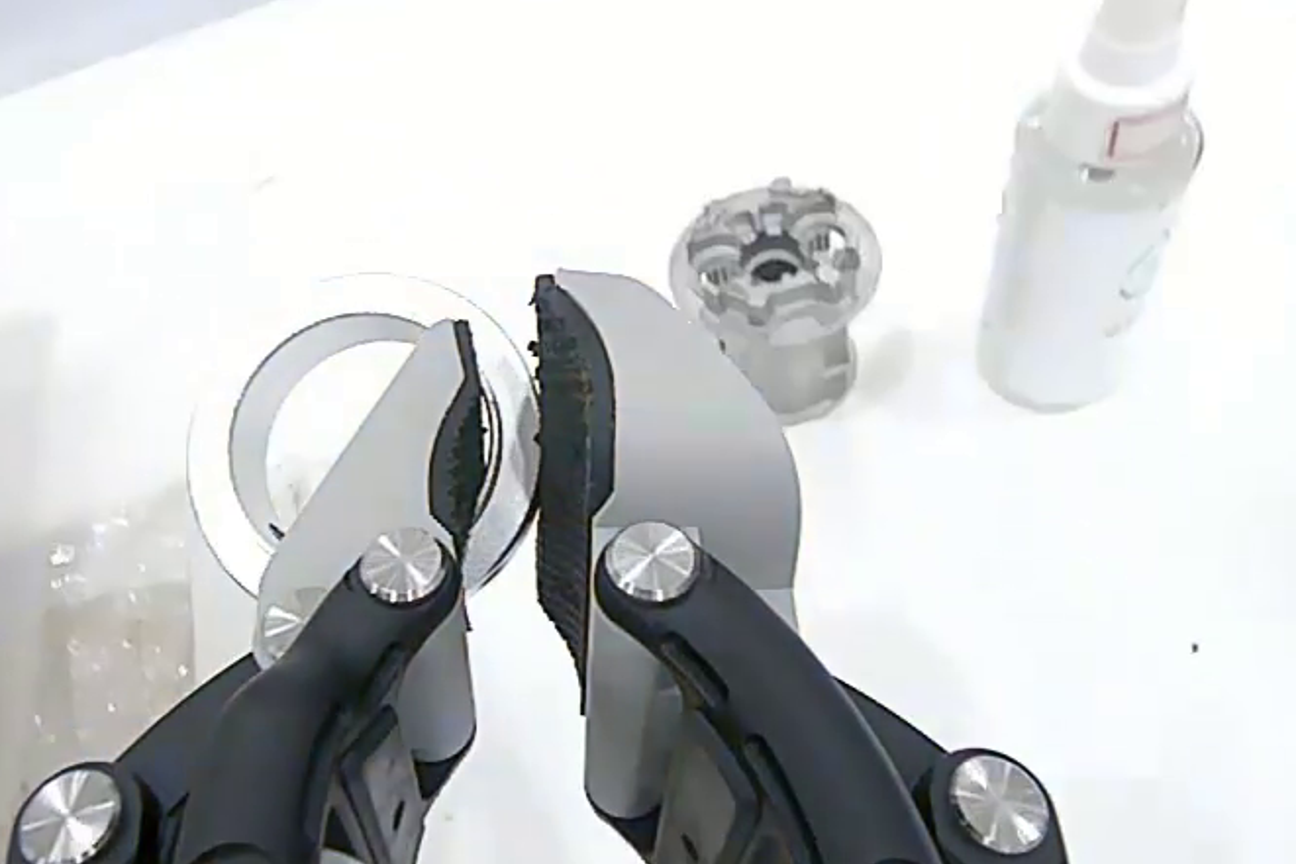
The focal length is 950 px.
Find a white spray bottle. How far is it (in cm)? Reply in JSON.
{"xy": [1093, 202], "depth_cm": 20.8}
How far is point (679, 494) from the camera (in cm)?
9.3
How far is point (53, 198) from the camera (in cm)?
45.8
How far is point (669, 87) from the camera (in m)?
0.397
